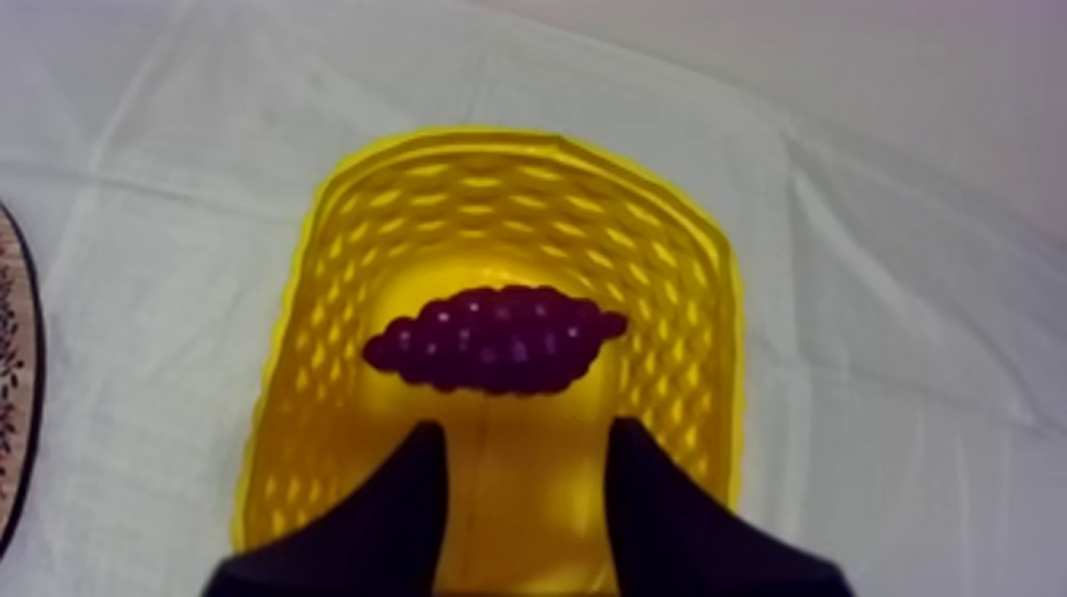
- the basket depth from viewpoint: 0.26 meters
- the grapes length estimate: 0.11 meters
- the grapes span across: 0.05 meters
